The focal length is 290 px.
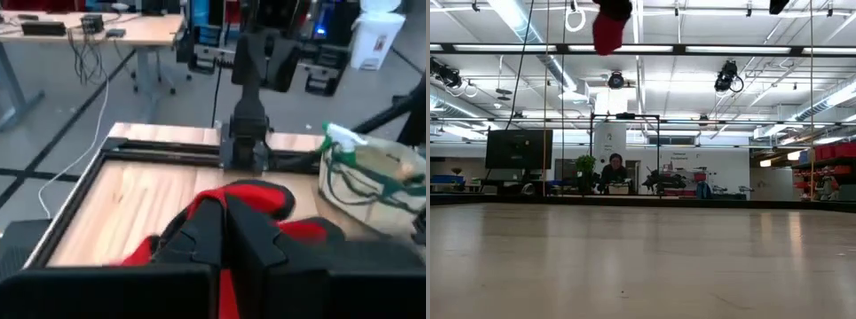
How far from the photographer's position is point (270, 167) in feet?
2.42

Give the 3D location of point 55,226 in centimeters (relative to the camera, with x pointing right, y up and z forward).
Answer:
(-32.0, -13.6, 56.2)

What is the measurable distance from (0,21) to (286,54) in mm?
2528

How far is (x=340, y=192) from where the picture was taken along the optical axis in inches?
23.96

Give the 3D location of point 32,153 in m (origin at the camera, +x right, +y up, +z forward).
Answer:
(-1.376, 0.044, 2.103)

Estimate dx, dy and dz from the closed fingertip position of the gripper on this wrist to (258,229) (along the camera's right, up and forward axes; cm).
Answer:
(0.8, 0.2, -3.3)

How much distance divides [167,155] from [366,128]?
0.47 meters

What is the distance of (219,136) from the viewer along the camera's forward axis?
84.5 cm

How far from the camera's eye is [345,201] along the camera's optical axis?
60.5 cm

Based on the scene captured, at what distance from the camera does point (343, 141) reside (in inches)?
23.38

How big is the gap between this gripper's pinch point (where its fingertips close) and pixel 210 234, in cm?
3.7

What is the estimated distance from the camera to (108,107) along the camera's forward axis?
8.756 feet

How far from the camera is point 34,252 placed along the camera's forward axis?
51.4cm

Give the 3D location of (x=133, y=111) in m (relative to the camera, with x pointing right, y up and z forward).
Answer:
(-0.736, 0.439, 2.622)

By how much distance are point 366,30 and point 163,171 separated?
353.8 centimetres

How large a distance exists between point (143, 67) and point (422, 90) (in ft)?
7.72

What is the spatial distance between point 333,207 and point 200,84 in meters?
2.71

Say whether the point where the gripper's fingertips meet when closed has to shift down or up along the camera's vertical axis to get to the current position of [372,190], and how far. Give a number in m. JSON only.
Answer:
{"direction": "down", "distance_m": 0.038}

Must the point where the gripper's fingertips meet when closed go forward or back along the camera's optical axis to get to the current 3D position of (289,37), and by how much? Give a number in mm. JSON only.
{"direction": "forward", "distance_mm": 228}

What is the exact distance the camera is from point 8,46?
12.668 feet

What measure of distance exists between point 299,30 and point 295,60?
0.04m

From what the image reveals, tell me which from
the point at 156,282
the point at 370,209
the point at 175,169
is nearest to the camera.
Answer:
the point at 156,282

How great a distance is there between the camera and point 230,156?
0.73m

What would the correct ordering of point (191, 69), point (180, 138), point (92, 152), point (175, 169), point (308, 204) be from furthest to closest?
point (92, 152) > point (180, 138) > point (175, 169) > point (308, 204) > point (191, 69)

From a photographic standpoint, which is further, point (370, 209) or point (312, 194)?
point (312, 194)

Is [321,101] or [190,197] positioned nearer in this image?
[190,197]
